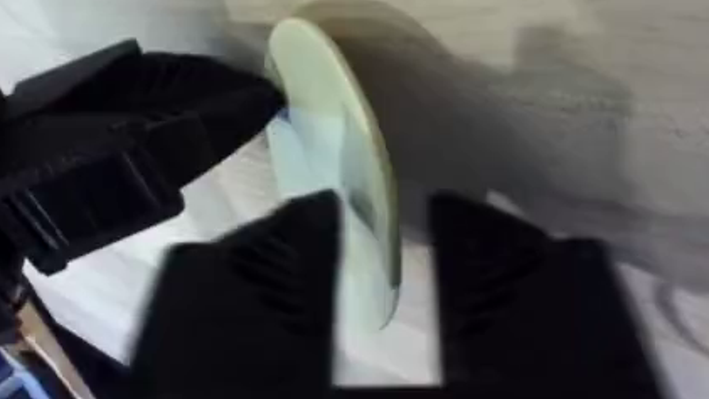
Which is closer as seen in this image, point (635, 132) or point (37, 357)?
point (635, 132)

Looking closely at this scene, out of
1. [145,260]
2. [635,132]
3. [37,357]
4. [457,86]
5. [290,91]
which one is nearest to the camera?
[635,132]

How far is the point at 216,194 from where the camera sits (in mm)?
348

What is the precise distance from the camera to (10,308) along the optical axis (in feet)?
0.696

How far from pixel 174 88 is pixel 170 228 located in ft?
0.642

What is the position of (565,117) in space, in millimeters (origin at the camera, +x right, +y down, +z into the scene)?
(63, -25, 180)

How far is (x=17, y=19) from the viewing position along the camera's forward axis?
0.376 meters

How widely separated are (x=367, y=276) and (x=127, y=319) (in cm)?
47.4

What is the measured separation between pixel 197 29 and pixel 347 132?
10.8 centimetres

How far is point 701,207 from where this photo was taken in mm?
170

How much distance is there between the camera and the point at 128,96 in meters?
0.241

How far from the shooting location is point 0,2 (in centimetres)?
37.9

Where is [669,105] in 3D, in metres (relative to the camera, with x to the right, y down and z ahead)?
(0.083, -0.025, 0.158)

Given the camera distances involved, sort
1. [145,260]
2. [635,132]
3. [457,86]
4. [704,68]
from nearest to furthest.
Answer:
[704,68], [635,132], [457,86], [145,260]

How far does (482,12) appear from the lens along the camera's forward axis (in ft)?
0.579

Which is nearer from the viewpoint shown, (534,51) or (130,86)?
(534,51)

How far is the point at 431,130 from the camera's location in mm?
217

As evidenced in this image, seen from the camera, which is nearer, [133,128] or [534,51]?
[534,51]

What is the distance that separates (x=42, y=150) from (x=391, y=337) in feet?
0.619

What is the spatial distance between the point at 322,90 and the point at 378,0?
0.113 feet

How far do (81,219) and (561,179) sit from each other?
15.9cm

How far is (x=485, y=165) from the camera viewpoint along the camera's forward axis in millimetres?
211

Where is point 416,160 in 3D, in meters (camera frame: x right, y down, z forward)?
(0.024, -0.015, 0.231)
